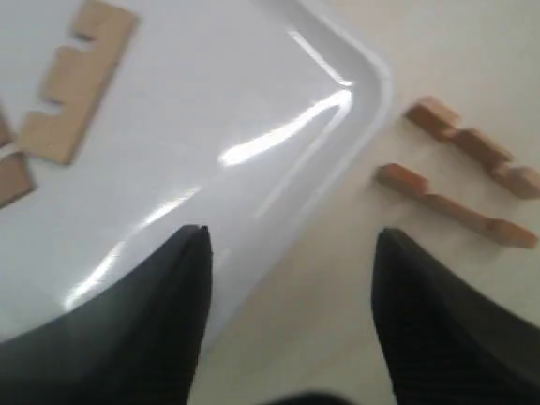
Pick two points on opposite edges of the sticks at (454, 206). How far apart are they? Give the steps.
Physical size ≈ 8.0 cm
Edges: (378, 168), (533, 247)
Apparent size = √((533 − 378)² + (247 − 168)²) = 174 px
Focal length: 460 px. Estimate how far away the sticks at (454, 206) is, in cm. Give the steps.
Depth = focal length × physical size ÷ apparent size = 460 × 8.0 ÷ 174 = 21.1 cm
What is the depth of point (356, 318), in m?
0.215
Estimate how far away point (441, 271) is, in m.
0.093
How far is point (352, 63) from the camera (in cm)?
22.7
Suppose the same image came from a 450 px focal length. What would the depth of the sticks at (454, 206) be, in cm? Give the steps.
Depth = focal length × physical size ÷ apparent size = 450 × 8.0 ÷ 174 = 20.7 cm
